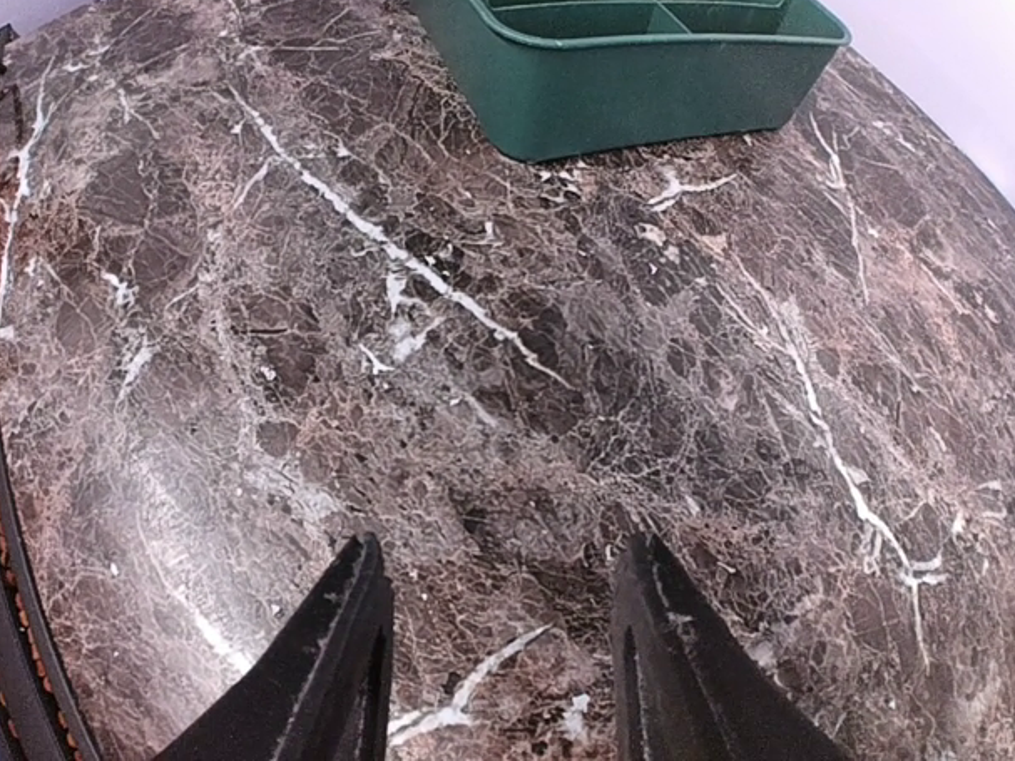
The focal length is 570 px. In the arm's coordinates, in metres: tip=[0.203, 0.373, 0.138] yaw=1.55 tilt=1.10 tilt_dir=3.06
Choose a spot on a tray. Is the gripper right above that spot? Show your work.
Tray: pixel (574, 57)
Where the gripper would land: (459, 611)
Gap right in the picture ≈ 0.036 m
Gap up in the picture ≈ 0.209 m
Picture right, in the arm's axes = (cos(yaw), sin(yaw)) = (cos(1.55), sin(1.55)) = (0.021, 1.000)
Picture up, in the arm's axes = (-sin(yaw), cos(yaw)) = (-1.000, 0.021)
Move = gap right × picture right + gap up × picture up = 0.036 × (0.021, 1.000) + 0.209 × (-1.000, 0.021) = (-0.208, 0.040) m
New position = tip + move = (0.203, 0.373) + (-0.208, 0.040) = (-0.005, 0.413) m
Distance to move = √((-0.208)² + 0.040²) = 0.212 m
Lined up (within 0.02 m)? 0.212 ≥ 0.02, so no
